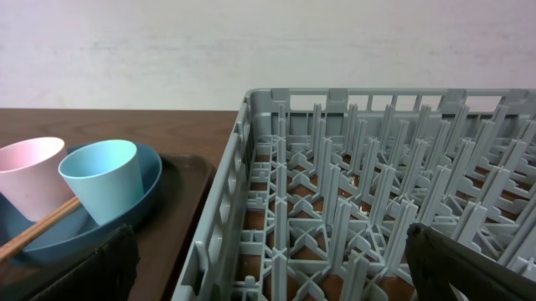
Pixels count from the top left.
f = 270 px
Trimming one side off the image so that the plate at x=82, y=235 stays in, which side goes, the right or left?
right
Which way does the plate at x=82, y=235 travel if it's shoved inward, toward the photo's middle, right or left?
right
